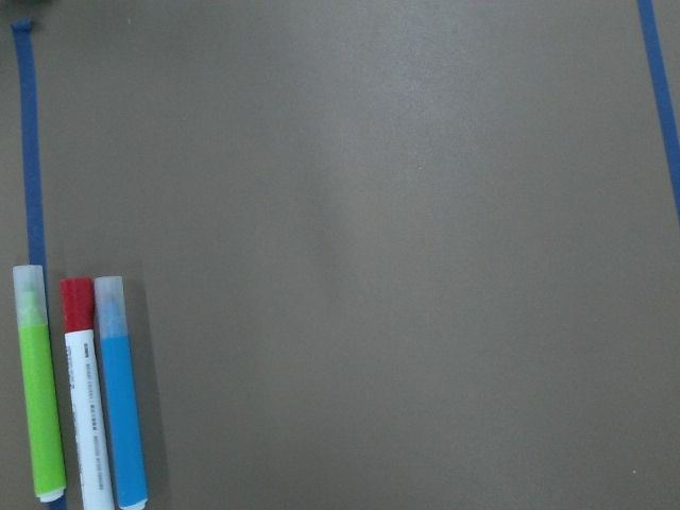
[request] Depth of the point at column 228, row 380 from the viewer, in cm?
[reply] About 29.1 centimetres.
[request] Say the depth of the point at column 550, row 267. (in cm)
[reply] About 30.4 centimetres.
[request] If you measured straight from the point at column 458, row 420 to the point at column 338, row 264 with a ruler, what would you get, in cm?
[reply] About 11.8 centimetres.
